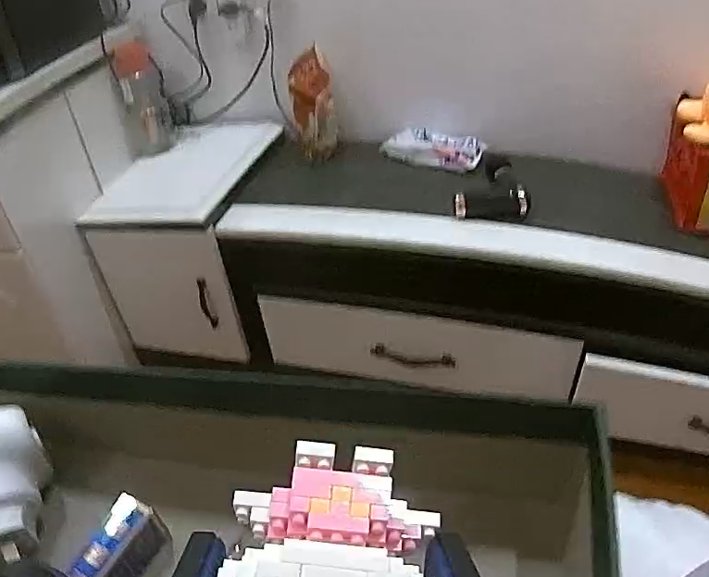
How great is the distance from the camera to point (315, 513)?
10.2cm

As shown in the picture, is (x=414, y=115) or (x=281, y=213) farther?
(x=414, y=115)

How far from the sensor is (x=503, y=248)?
85.4 centimetres

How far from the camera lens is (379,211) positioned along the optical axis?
3.136 ft

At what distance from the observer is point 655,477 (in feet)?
3.05

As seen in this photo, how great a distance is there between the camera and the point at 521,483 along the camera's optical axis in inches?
7.00

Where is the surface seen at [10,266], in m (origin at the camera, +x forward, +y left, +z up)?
(0.920, 0.627, 0.068)

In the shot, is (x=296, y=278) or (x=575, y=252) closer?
(x=575, y=252)

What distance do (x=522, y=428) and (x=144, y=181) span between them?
1070 millimetres

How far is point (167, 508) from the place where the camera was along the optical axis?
20.0 centimetres

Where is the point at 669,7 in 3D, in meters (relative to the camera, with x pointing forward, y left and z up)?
(0.845, -0.572, 0.547)

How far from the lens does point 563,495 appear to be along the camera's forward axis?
17.0 centimetres

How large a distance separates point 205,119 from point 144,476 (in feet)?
3.85

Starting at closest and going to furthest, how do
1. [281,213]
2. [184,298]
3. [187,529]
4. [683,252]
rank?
[187,529], [683,252], [281,213], [184,298]

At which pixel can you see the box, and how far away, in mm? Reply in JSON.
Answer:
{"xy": [597, 477], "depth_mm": 148}

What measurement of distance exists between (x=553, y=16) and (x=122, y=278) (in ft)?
3.21

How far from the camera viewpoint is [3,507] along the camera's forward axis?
174 millimetres

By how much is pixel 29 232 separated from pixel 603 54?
1.10 metres
